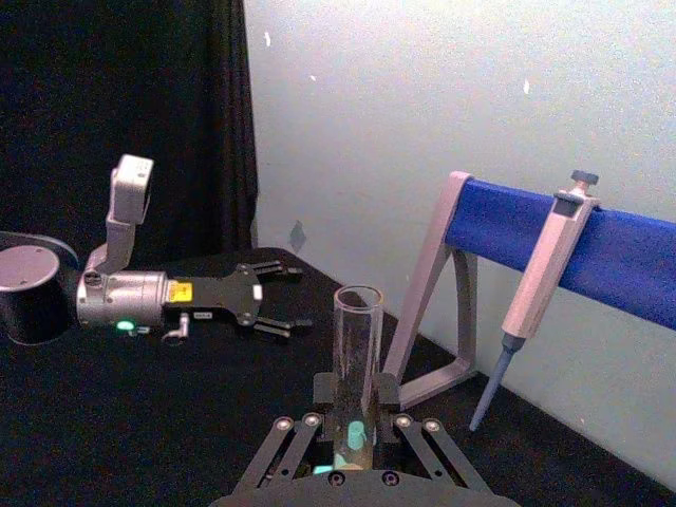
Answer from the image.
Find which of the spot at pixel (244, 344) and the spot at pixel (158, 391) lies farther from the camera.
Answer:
spot at pixel (244, 344)
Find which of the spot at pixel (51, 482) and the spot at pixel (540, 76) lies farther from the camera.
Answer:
spot at pixel (540, 76)
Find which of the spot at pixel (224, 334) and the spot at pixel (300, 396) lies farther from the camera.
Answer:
spot at pixel (224, 334)
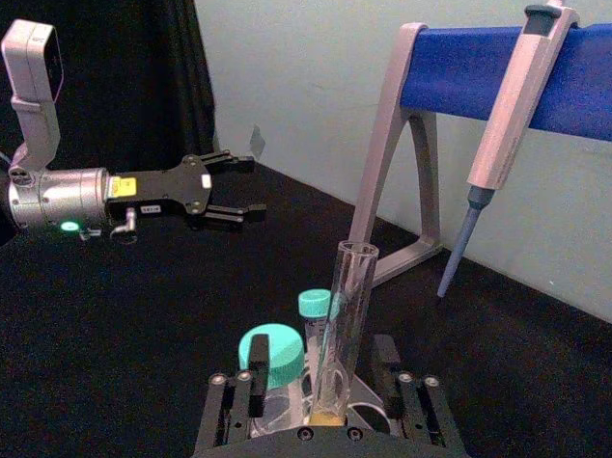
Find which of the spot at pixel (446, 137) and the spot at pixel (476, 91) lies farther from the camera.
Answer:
spot at pixel (446, 137)
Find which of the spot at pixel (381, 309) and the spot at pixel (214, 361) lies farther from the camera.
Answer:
spot at pixel (381, 309)
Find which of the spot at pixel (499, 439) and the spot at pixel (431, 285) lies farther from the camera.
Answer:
spot at pixel (431, 285)
